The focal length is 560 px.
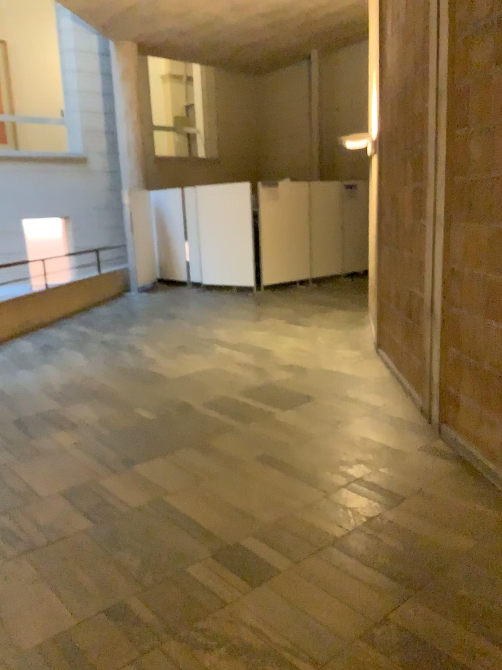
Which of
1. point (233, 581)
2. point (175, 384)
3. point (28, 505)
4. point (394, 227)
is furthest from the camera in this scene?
point (175, 384)

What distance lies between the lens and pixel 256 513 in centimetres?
274

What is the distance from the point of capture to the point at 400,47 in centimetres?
392

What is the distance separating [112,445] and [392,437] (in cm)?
178

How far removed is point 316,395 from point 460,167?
1977 millimetres

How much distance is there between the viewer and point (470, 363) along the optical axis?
10.3ft

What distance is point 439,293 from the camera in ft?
11.3

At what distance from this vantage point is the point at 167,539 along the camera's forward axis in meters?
2.55

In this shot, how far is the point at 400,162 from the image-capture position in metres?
4.14

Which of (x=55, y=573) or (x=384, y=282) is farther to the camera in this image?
(x=384, y=282)

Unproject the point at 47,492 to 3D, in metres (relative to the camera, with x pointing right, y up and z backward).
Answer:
(-1.10, -0.89, -3.03)

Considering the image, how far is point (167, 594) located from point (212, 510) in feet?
2.03

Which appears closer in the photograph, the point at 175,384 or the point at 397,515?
the point at 397,515

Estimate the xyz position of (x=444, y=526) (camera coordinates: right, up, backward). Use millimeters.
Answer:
(886, -902, -2553)

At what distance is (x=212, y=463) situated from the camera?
3.29 metres

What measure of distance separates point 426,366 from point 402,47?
2189 mm

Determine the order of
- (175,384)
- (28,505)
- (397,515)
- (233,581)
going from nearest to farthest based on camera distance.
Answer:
(233,581) < (397,515) < (28,505) < (175,384)

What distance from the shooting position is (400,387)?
4.40m

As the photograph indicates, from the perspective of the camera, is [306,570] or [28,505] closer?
[306,570]

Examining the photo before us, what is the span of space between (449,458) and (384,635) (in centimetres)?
150

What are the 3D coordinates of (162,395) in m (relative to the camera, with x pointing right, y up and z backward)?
(-0.70, -0.54, -4.48)

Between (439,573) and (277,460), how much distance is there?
123 cm

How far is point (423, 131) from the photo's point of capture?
3.57 m
